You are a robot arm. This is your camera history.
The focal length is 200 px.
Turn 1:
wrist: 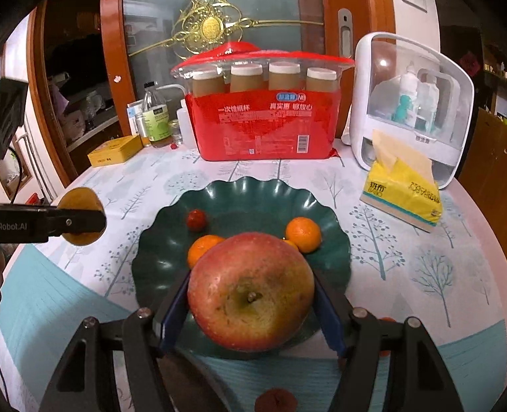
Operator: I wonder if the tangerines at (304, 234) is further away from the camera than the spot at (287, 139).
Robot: No
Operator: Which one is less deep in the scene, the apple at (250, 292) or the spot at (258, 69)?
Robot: The apple at (250, 292)
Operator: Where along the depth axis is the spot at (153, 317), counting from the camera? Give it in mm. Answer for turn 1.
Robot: Roughly 68 millimeters
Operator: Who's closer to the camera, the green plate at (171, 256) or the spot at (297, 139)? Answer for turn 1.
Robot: The green plate at (171, 256)
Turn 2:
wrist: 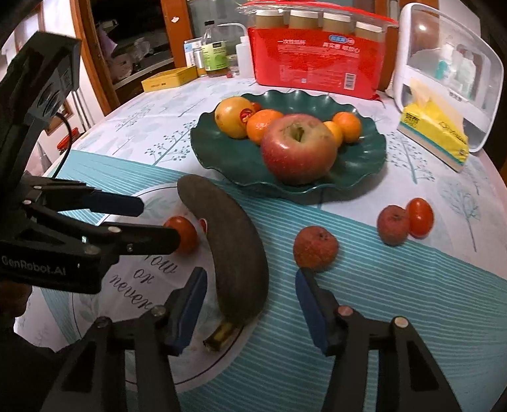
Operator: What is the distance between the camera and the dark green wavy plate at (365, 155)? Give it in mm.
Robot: Roughly 200 millimeters
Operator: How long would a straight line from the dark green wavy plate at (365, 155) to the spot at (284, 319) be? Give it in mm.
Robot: Roughly 189 millimeters
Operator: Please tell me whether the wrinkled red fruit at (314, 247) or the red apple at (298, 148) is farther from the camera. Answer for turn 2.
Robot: The red apple
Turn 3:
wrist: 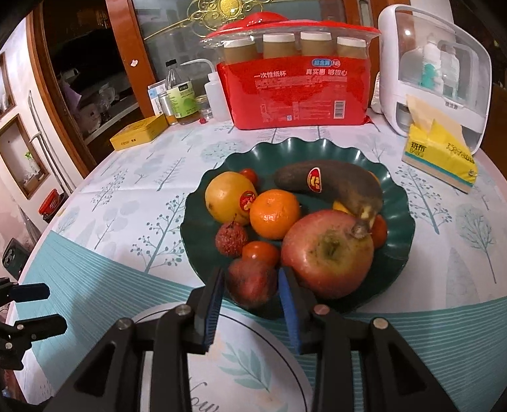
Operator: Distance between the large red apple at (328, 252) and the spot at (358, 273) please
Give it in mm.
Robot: Roughly 23 millimeters
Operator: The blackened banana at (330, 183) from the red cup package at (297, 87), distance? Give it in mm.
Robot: Roughly 245 millimeters
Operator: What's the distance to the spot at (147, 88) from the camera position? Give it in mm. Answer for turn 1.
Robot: Roughly 425 millimeters
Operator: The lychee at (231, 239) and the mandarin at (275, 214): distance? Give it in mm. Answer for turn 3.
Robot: Roughly 43 millimeters
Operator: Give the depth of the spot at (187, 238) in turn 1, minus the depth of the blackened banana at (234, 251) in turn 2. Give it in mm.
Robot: 122 millimeters
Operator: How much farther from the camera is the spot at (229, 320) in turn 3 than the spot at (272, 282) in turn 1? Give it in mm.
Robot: 59 millimeters
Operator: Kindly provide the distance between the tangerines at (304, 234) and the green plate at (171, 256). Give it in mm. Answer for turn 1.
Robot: Roughly 153 millimeters
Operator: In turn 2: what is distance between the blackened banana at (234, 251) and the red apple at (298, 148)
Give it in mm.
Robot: Roughly 88 millimeters
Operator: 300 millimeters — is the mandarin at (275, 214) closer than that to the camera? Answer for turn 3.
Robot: Yes
